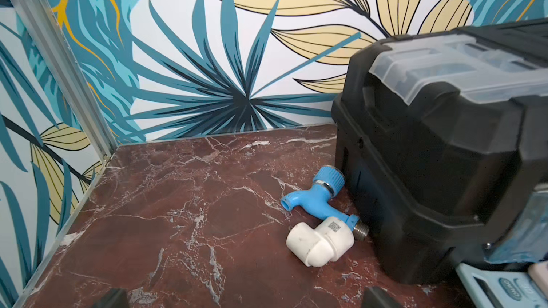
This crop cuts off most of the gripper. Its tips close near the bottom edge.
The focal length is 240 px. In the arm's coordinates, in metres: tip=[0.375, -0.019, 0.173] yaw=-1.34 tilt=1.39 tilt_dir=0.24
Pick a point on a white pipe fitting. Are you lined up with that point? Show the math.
White pipe fitting: pixel (318, 243)
Going straight down, the gripper lands: below the picture
Offset right in the picture: about 0.069 m
Offset up in the picture: about 0.112 m
Picture right, in the arm's axes = (cos(yaw), sin(yaw)) = (cos(-1.34), sin(-1.34)) = (0.229, -0.973)
Picture up, in the arm's axes = (-sin(yaw), cos(yaw)) = (0.973, 0.229)
Move = offset right * picture right + offset up * picture up = 0.069 * (0.229, -0.973) + 0.112 * (0.973, 0.229) = (0.125, -0.041) m
Target = tip + move = (0.375, -0.019) + (0.125, -0.041) = (0.500, -0.060) m
Length of the move = sqrt(0.125^2 + (-0.041)^2) = 0.132 m
Lined up (within 0.02 m)? 0.132 >= 0.02, so no
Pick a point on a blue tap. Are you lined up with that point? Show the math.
Blue tap: pixel (314, 198)
Going straight down, the gripper lands: below the picture
Offset right in the picture: about 0.081 m
Offset up in the picture: about 0.180 m
Picture right, in the arm's axes = (cos(yaw), sin(yaw)) = (cos(-1.34), sin(-1.34)) = (0.229, -0.973)
Picture up, in the arm's axes = (-sin(yaw), cos(yaw)) = (0.973, 0.229)
Move = offset right * picture right + offset up * picture up = 0.081 * (0.229, -0.973) + 0.180 * (0.973, 0.229) = (0.194, -0.038) m
Target = tip + move = (0.375, -0.019) + (0.194, -0.038) = (0.569, -0.057) m
Length of the move = sqrt(0.194^2 + (-0.038)^2) = 0.198 m
Lined up (within 0.02 m)? 0.198 >= 0.02, so no
